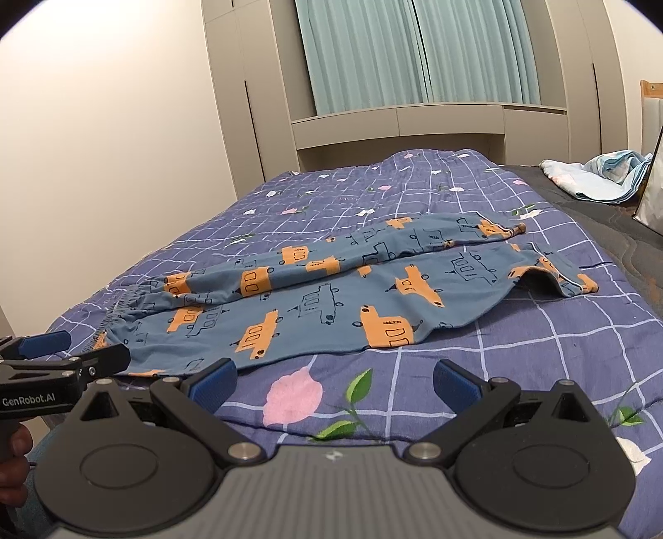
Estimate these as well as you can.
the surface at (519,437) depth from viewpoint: 0.054 m
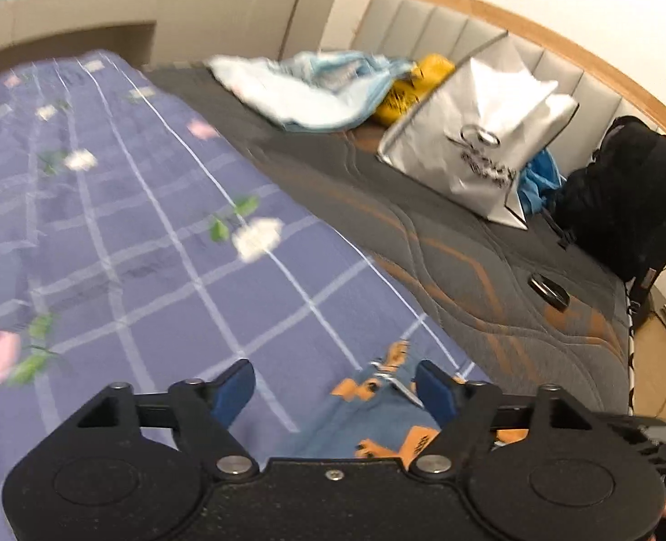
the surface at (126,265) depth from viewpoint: 0.240 m
